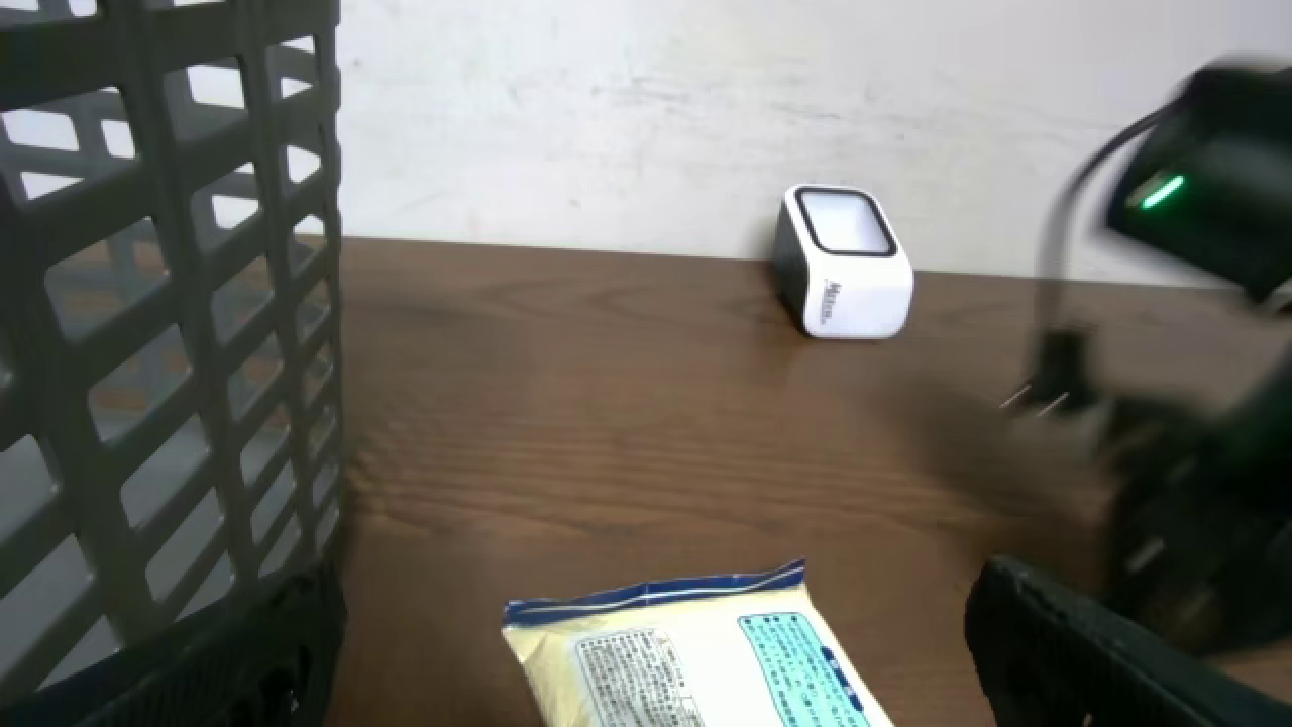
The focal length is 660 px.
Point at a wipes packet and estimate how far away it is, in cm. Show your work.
Location: (689, 653)
Edge pixels: (509, 644), (836, 644)
Size in the image = 836 - 509 = 327 px
True size ≈ 14.0 cm
Depth = focal length * true size / size in the image = 660 * 14.0 / 327 = 28.3 cm
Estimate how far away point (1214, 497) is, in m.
0.23
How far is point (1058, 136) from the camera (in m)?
0.57
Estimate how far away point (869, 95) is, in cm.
54.1
